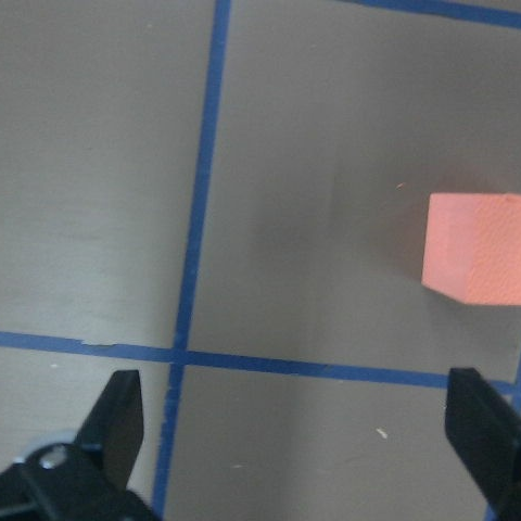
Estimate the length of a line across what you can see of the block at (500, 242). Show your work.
Physical size ≈ 6.2 cm
Edges: (497, 305), (504, 194)
Apparent size = √((504 - 497)² + (305 - 194)²) = 111 px
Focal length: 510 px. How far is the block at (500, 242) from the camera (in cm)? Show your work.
Depth = focal length · physical size / apparent size = 510 · 6.2 / 111 = 28.5 cm
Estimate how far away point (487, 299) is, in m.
0.29
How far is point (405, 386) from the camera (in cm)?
35.5
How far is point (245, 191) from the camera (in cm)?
32.9
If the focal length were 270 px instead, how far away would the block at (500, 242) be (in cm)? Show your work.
Depth = focal length · physical size / apparent size = 270 · 6.2 / 111 = 15.1 cm
